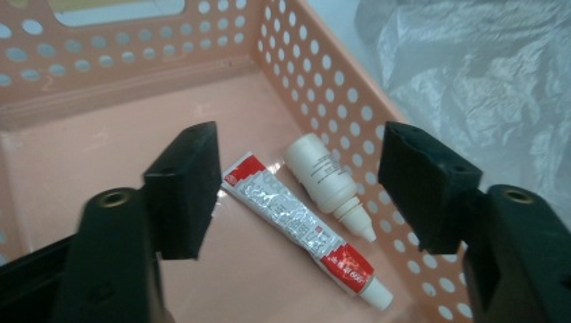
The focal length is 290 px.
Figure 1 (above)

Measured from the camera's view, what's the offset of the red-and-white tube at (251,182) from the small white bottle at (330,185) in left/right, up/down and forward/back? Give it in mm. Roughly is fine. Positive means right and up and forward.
(-52, 1, 8)
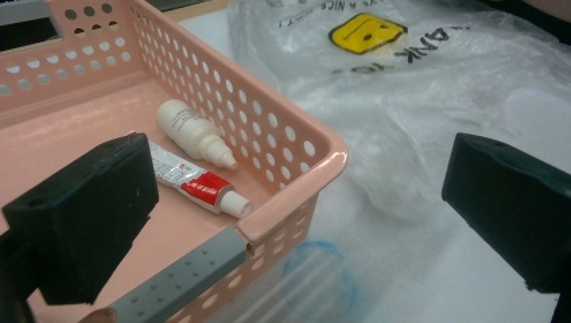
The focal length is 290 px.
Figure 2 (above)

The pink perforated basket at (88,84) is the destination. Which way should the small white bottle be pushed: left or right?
left
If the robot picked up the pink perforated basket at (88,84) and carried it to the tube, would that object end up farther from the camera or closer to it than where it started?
closer
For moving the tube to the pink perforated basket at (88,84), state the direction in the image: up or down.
up
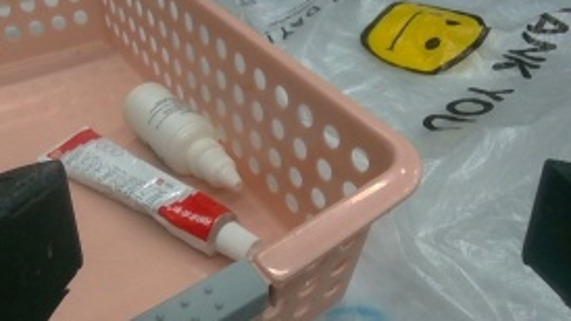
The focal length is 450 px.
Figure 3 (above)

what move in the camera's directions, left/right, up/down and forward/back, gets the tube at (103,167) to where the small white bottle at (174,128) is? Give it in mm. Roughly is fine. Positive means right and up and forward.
(36, 19, -2)
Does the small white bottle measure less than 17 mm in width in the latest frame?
no
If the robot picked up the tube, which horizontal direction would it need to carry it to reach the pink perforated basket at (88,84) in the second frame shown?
left
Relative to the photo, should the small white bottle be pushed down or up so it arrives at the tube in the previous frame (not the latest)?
down
